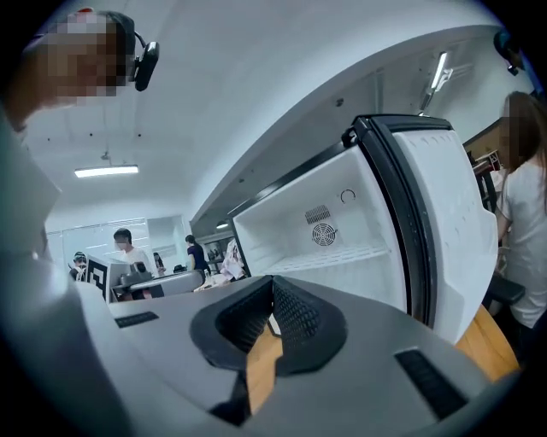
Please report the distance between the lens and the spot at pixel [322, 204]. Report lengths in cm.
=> roughly 43.4 cm
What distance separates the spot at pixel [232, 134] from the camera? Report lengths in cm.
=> roughly 165.7 cm
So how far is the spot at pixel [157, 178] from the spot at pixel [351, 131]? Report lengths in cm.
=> roughly 409.3 cm
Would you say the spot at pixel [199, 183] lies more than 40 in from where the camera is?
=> yes
